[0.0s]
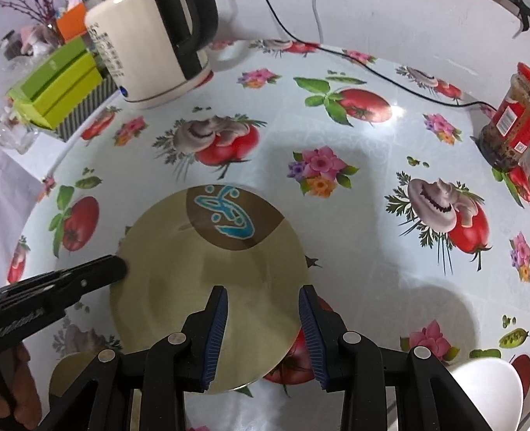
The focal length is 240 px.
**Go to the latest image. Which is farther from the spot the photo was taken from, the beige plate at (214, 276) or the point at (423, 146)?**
The point at (423, 146)

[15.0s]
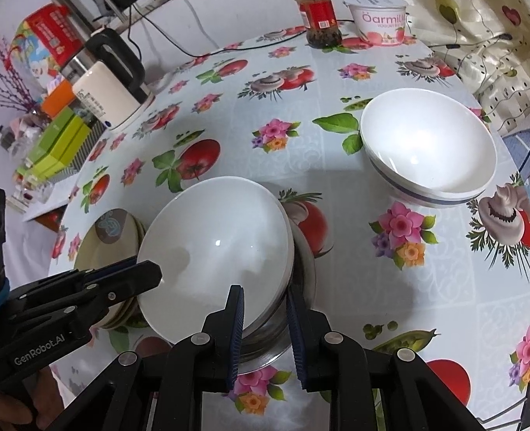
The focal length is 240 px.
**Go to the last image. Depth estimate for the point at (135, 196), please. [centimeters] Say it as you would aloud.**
Thirty-one centimetres

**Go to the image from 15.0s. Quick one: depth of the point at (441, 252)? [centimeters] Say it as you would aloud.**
Fifteen centimetres

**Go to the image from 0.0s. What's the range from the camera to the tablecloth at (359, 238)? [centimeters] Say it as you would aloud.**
Seventeen centimetres

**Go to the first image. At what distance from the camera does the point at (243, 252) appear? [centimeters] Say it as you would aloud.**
Sixteen centimetres

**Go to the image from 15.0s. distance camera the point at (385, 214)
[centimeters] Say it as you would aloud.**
Eighteen centimetres

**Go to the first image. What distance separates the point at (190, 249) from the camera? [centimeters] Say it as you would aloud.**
Sixteen centimetres

